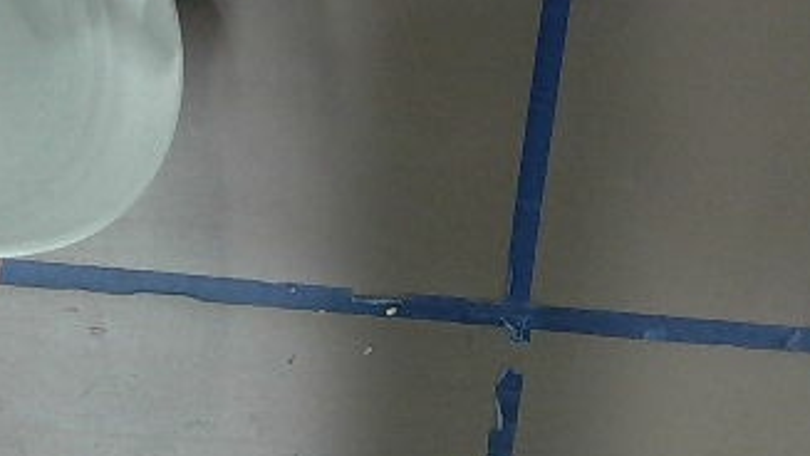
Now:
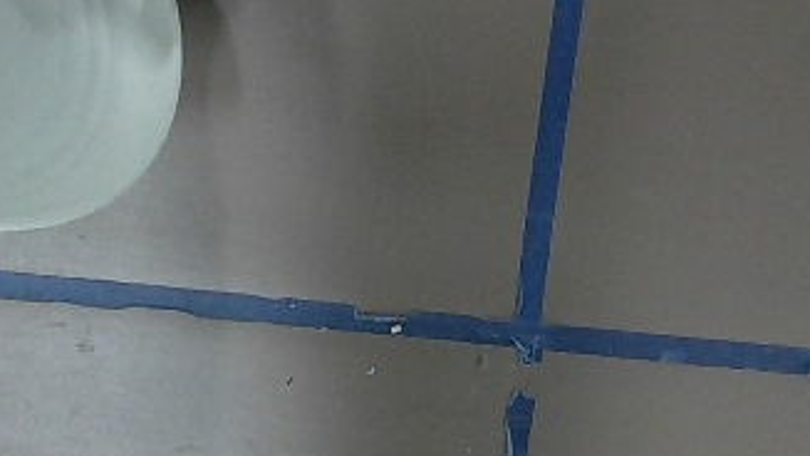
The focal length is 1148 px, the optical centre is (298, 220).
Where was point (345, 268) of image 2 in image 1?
[342, 254]
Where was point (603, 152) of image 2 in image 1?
[589, 141]
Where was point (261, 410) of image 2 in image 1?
[264, 387]
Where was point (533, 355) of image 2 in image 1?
[522, 335]
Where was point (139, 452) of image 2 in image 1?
[149, 427]
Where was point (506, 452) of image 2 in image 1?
[496, 425]
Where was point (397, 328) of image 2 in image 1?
[392, 310]
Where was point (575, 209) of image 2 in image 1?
[563, 196]
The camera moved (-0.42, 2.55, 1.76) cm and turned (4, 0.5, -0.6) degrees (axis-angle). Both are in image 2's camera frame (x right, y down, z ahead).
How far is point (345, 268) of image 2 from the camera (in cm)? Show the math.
Same point in image 1: (342, 254)
Lens distortion: small
With the camera's turn undone = (342, 254) rotated by (-4, -0.5, 0.6) degrees = (331, 335)
Disparity in y = 335 − 268 = 67 px
Pixels from centre = 335 − 220 = 115 px
Depth = (focal length × move down − pixels from centre × move ahead) ÷ disparity = (1148 × 2.55 − 115 × 1.76) ÷ 67 = (2927.4 − 202.4) ÷ 67 = 2725 ÷ 67 = 40.7 cm
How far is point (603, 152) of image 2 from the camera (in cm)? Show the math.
Same point in image 1: (589, 141)
Lens distortion: small
With the camera's turn undone = (589, 141) rotated by (-4, -0.5, 0.6) degrees = (578, 224)
Disparity in y = 224 − 152 = 72 px
Pixels from centre = 224 − 220 = 4 px
Depth = (focal length × move down − pixels from centre × move ahead) ÷ disparity = (1148 × 2.55 − 4 × 1.76) ÷ 72 = (2927.4 − 7.04) ÷ 72 = 2920.36 ÷ 72 = 40.6 cm
